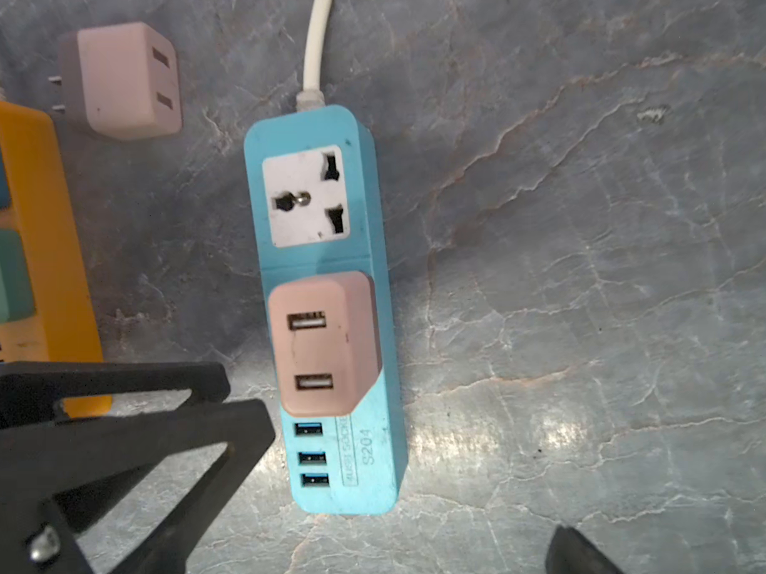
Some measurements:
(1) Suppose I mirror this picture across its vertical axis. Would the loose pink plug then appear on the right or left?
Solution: right
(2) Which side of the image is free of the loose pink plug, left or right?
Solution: right
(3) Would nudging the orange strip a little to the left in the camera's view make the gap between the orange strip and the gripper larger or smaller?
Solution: larger
